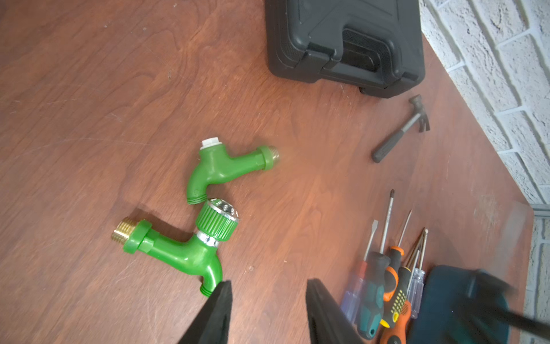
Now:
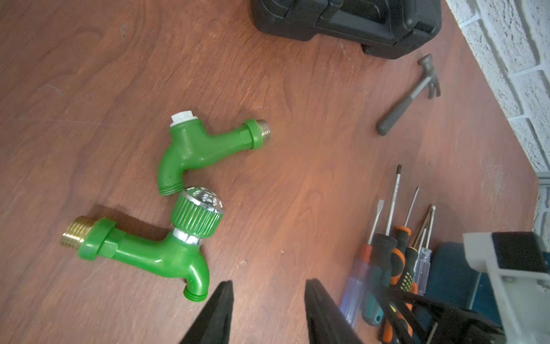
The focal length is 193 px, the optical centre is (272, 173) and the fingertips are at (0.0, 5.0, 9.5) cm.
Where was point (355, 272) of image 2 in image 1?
[351, 286]
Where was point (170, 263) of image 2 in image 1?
[192, 261]
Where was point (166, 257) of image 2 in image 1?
[190, 256]
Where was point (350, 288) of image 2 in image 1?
[346, 301]
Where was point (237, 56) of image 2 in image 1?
[254, 94]
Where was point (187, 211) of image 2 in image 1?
[211, 218]
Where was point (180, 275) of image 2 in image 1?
[199, 272]
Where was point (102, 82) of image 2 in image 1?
[151, 113]
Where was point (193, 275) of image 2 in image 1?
[209, 274]
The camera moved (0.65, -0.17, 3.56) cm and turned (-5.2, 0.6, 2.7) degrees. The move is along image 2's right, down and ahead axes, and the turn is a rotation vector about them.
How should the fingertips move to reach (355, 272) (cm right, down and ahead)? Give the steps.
Same point in image 1: (351, 286)
Lens distortion: small, but non-square pixels can throw off triangulation
Estimated depth ≈ 26.7 cm
Right of the camera ≈ 11.6 cm
Down from the camera ≈ 12.8 cm
Offset = (right, down, depth) − fingertips = (11.6, 12.8, 26.7) − (0.0, 5.0, 9.5) = (11.6, 7.8, 17.2) cm
If I closed now, would that point be between the fingertips? no
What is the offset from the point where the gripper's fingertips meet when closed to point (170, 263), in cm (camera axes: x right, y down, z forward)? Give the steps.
Same point in image 1: (192, 261)
Lens distortion: small
With the camera's turn undone = (192, 261) rotated by (5.2, -0.6, -2.7) degrees = (196, 244)
Parallax in x = 196 − 170 = 26 px
Pixels from centre = 196 − 272 = -76 px
Depth = (focal length × move right − pixels from centre × move ahead) ÷ parallax = (193 × 0.65 − (-76) × 3.56) ÷ 26 = (125.45 − (-270.56)) ÷ 26 = 396.01 ÷ 26 = 15.2 cm
Right of the camera ≈ -8.1 cm
Down from the camera ≈ 6.6 cm
Offset = (right, down, depth) − fingertips = (-8.1, 6.6, 15.2) − (0.0, 5.0, 9.5) = (-8.1, 1.6, 5.7) cm
If I closed now, would that point be between the fingertips? no
